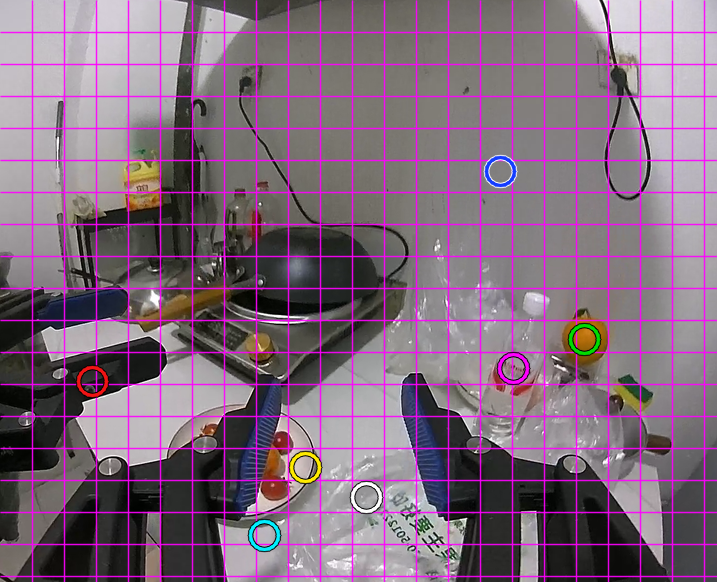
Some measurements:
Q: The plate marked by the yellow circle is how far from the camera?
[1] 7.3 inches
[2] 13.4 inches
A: [2]
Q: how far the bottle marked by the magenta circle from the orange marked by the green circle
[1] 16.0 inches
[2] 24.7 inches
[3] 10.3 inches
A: [3]
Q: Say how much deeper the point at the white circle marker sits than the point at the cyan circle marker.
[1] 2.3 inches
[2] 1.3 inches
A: [1]
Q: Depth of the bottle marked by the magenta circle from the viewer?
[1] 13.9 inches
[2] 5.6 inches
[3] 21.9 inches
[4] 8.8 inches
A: [1]
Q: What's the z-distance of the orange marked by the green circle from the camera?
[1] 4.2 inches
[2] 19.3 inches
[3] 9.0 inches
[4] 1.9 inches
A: [2]
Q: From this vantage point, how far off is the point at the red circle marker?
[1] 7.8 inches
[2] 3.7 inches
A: [2]
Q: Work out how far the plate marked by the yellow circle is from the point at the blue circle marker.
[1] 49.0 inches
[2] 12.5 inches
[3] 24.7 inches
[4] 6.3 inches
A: [3]
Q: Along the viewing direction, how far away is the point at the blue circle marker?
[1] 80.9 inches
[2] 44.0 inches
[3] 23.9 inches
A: [3]
